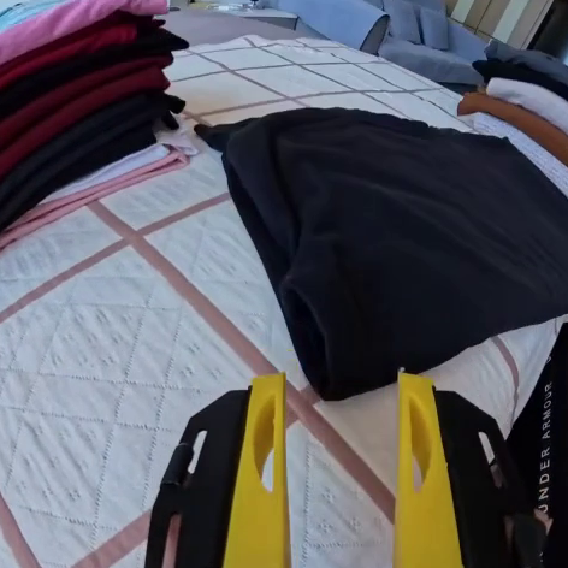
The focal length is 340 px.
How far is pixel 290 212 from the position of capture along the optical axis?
0.302 meters

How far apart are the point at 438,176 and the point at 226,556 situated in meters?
0.465

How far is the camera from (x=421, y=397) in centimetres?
9.5

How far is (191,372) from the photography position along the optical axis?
0.204 meters

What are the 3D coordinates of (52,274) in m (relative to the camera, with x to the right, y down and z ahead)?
(-0.190, -0.019, 0.251)

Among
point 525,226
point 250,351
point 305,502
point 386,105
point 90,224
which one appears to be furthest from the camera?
point 386,105

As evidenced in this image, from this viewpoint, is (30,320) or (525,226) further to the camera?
(525,226)

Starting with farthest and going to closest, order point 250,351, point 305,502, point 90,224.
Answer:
point 90,224 > point 250,351 > point 305,502

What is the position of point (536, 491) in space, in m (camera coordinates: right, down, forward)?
(0.295, 0.224, 0.267)

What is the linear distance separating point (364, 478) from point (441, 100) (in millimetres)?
900

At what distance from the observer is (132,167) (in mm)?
335

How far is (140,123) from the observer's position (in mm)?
312

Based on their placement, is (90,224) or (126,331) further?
(90,224)

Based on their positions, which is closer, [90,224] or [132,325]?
[132,325]

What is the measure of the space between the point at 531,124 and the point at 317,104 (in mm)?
424

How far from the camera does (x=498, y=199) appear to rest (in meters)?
0.412

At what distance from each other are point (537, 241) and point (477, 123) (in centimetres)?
40.1

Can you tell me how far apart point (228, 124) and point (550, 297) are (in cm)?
43.7

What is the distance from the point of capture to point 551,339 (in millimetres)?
353

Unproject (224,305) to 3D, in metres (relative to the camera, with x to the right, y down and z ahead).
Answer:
(-0.042, 0.014, 0.241)

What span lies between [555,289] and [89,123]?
1.660 ft

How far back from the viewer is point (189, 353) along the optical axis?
0.213 m

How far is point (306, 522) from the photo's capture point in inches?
6.08
